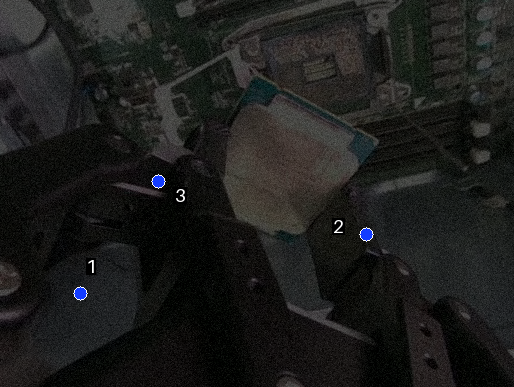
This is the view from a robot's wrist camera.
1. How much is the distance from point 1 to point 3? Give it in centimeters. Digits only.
23.7
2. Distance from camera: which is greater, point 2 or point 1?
point 1
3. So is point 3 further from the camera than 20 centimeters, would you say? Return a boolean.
false
